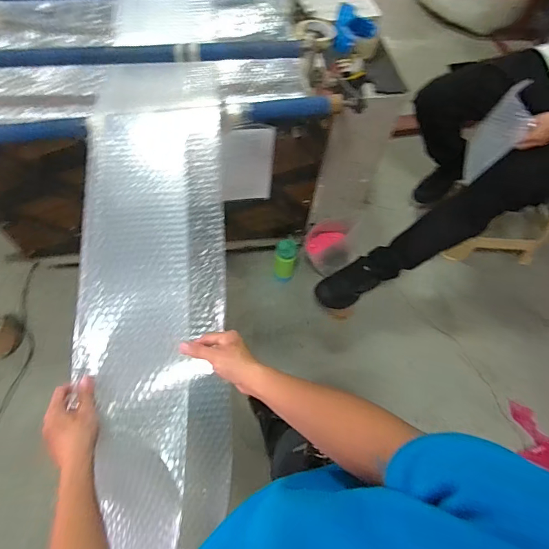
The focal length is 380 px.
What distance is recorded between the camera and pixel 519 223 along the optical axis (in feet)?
5.766

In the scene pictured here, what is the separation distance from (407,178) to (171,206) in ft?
4.080

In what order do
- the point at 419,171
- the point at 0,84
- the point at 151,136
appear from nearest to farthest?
the point at 151,136, the point at 0,84, the point at 419,171

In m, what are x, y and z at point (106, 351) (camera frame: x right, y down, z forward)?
(-0.252, 0.111, 0.587)

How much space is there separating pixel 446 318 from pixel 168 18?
136.0 cm

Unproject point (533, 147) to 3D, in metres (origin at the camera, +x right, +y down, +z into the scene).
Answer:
(0.681, -0.338, 0.996)

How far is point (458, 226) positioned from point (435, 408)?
604 mm

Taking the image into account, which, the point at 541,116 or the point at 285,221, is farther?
the point at 285,221

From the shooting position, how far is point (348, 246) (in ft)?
4.429

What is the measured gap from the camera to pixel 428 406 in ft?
4.402

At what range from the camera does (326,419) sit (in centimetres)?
46.4

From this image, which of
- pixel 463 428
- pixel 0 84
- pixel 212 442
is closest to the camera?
pixel 212 442

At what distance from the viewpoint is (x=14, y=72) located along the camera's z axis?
32.63 inches

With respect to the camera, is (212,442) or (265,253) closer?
(212,442)

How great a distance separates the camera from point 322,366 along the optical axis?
137.7 cm

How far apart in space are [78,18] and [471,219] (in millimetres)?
1258

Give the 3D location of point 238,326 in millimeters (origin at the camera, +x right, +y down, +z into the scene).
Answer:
(-134, 183, 1452)

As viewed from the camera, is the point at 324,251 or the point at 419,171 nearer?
the point at 324,251

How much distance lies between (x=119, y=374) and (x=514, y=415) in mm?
1316

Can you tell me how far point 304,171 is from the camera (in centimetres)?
106.8

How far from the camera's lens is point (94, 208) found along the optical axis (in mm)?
627

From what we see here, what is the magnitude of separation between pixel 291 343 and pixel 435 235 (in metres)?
0.605

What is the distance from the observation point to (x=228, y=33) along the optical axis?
90.6 cm
